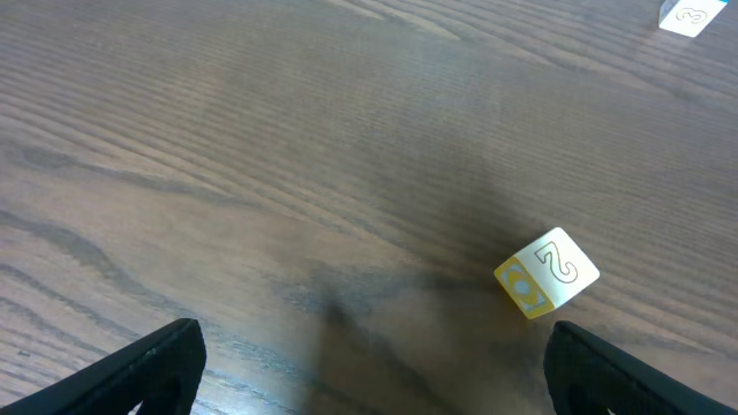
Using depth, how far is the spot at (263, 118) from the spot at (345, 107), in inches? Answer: 2.1 inches
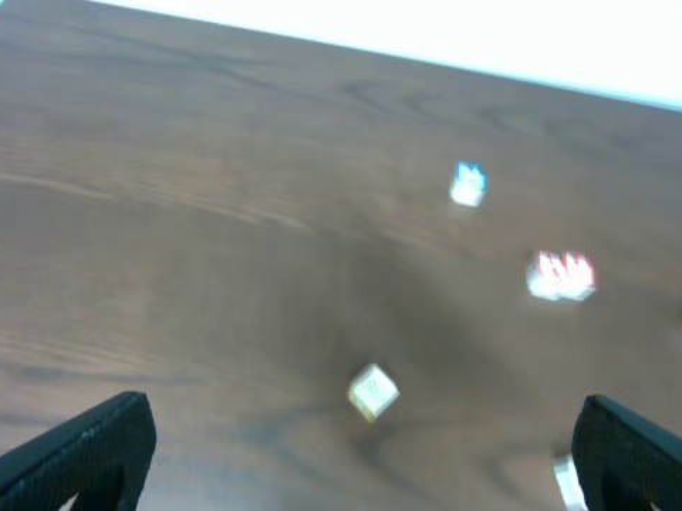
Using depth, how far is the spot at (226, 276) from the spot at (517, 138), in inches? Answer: 17.0 inches
